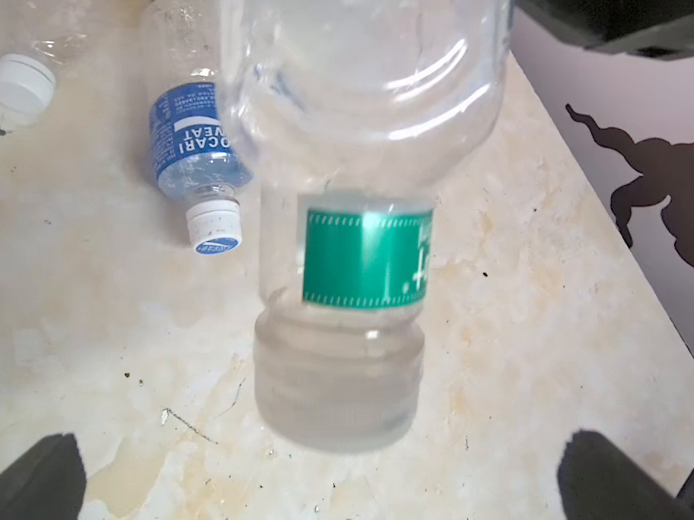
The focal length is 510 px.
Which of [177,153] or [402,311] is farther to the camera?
[177,153]

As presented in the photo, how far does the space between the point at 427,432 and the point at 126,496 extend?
198mm

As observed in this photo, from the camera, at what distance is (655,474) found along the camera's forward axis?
490mm

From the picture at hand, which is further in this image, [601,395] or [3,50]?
[601,395]

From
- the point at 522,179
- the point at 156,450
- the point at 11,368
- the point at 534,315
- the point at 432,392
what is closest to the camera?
the point at 11,368

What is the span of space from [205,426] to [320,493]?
0.079 metres

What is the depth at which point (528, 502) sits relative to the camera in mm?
403

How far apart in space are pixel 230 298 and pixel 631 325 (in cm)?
42.9

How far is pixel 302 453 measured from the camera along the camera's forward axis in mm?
323

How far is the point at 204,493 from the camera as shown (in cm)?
28.7

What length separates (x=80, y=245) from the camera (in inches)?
11.29

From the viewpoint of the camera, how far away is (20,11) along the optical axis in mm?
307

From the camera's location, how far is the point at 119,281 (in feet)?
0.963

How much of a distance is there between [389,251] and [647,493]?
0.174 ft

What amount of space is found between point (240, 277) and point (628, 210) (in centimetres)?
54.5

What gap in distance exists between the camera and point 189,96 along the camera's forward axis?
0.289 metres

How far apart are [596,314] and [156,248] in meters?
0.424

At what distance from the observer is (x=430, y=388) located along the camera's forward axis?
39.1 centimetres

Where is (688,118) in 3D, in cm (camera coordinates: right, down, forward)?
(38.5, -15.3, 58.8)

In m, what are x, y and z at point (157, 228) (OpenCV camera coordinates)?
(-0.121, -0.020, 0.315)

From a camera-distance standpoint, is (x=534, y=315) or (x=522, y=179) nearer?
(x=534, y=315)

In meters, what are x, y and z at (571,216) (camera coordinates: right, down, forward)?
(0.241, -0.049, 0.570)

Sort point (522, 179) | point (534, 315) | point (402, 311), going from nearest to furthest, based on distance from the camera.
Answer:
point (402, 311)
point (534, 315)
point (522, 179)
